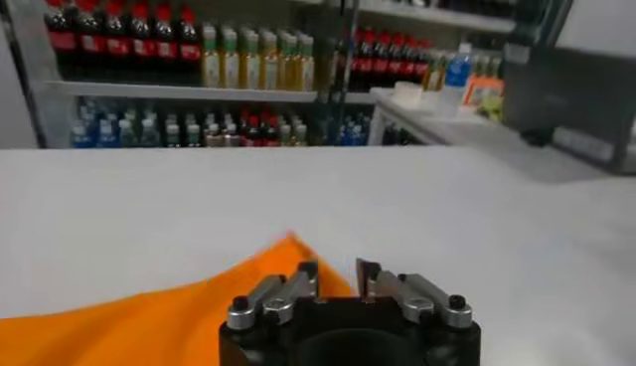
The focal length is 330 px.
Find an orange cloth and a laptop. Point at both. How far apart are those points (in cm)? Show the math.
Orange cloth: at (155, 328), depth ≈ 25.1 cm
Laptop: at (570, 88), depth ≈ 74.3 cm
Difference in the image plane ≈ 78.1 cm
Depth difference = 74.3 - 25.1 = 49.2 cm
Straight-line distance = √(difference in the image plane² + depth difference²) = √(78.1² + 49.2²) = 92.3 cm
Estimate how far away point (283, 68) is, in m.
1.24
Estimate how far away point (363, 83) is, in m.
1.40
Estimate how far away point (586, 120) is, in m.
0.74
